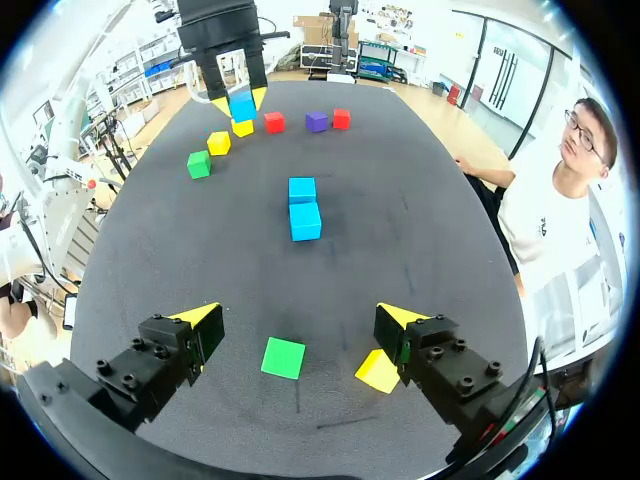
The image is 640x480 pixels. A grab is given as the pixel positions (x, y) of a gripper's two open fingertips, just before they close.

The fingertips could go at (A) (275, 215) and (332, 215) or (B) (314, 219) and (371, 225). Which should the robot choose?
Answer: A

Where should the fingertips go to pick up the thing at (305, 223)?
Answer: [[281, 228], [327, 223]]

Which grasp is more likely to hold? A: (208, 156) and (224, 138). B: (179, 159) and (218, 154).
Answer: A

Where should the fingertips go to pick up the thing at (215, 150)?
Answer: [[200, 150], [240, 147]]

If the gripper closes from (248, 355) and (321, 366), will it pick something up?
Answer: Yes

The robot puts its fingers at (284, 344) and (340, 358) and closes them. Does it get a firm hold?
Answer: No

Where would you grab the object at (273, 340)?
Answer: [[257, 350], [314, 363]]

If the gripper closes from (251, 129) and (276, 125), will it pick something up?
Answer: No

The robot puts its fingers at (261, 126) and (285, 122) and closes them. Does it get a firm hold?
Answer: Yes

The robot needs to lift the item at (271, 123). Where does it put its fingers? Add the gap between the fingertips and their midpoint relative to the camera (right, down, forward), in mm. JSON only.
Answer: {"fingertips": [[260, 128], [287, 123]], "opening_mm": 53, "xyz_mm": [-61, -205, 363]}

